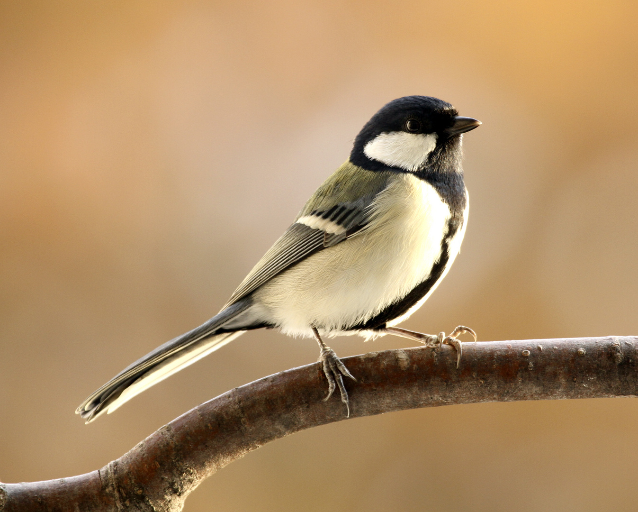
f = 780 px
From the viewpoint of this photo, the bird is 21 centimeters away.
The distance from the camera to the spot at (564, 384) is 18 centimeters.
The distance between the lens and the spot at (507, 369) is 18 centimeters.
